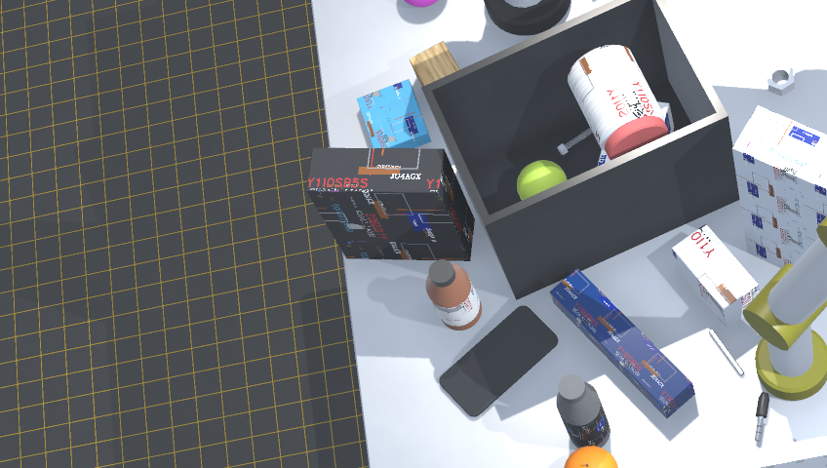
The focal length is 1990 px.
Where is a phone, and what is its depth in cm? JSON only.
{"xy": [498, 361], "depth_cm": 240.2}
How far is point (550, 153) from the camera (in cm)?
250.9
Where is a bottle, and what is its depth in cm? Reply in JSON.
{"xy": [582, 412], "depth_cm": 223.5}
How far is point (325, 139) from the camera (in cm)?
335.8
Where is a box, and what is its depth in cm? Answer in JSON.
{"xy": [394, 117], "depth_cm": 255.2}
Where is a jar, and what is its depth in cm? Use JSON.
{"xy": [616, 99], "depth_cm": 227.2}
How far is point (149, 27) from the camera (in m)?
3.529
